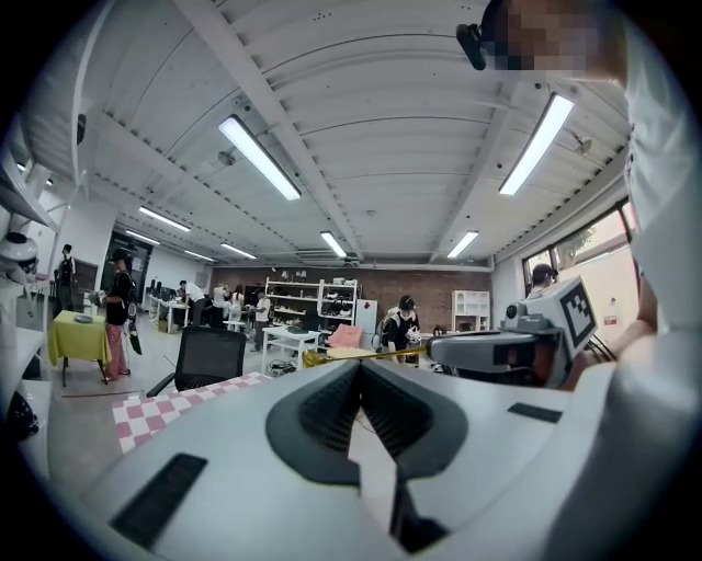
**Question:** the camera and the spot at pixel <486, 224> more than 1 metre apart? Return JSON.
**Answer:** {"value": true}

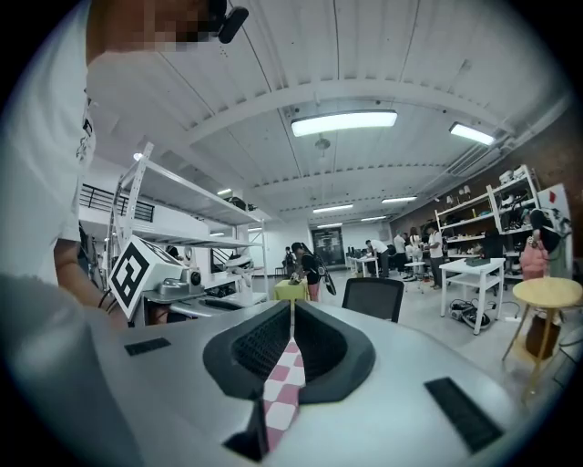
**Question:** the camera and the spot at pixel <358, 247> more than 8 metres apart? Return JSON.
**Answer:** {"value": false}

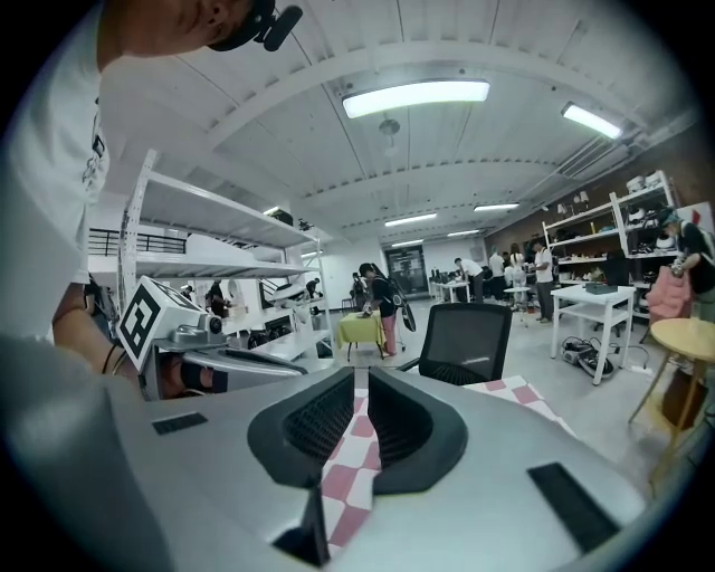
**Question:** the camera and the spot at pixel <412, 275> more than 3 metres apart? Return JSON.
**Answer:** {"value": true}

